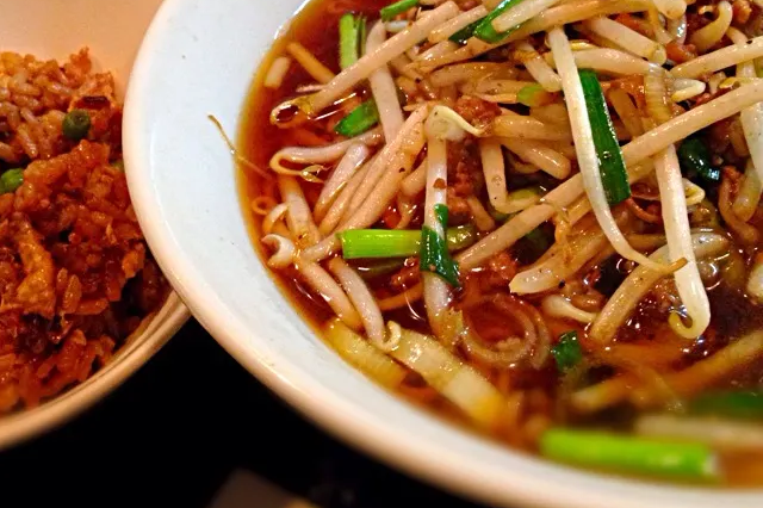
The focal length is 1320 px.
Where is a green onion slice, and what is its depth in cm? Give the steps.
Location: (630, 453)
Edge pixels: (541, 441), (718, 465)
Size in the image = sqrt((718 - 541)**2 + (465 - 441)**2) = 179 px
Real size ~ 4.1 cm
Depth = focal length * real size / size in the image = 1320 * 4.1 / 179 = 30.2 cm
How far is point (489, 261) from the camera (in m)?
0.358
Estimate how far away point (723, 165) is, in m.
0.359
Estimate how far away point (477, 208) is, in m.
0.363
